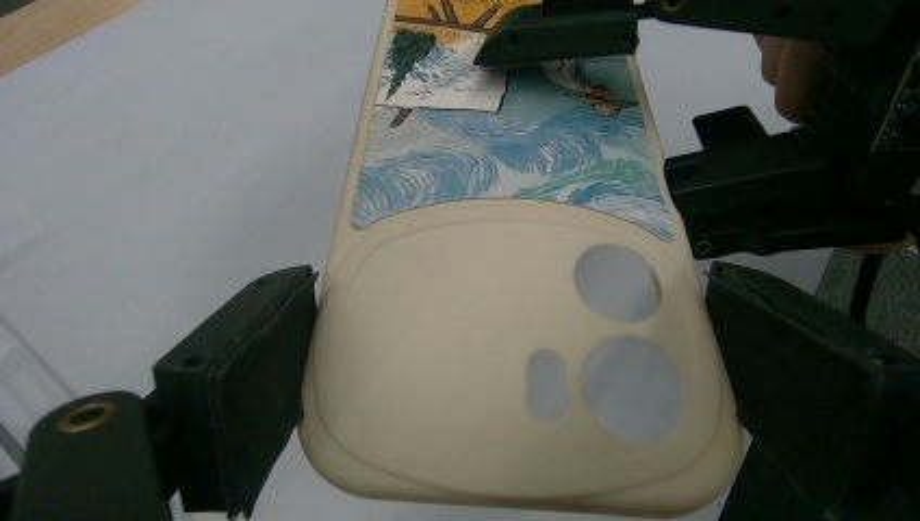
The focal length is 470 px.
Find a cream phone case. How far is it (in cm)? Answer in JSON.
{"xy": [515, 385], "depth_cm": 8.1}
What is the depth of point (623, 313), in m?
0.088
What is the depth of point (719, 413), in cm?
8.0
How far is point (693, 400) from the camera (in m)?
0.080
